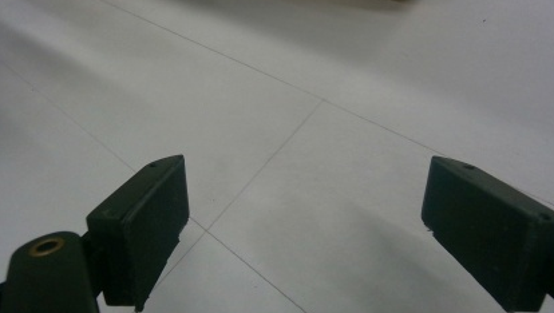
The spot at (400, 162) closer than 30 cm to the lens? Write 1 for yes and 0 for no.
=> 1
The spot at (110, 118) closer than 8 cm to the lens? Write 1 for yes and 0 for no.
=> 0
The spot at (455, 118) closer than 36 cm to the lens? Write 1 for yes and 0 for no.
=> 1
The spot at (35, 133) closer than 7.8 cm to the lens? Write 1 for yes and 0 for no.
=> 0
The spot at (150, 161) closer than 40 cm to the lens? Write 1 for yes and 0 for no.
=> 1
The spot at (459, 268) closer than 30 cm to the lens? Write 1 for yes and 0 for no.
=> 1
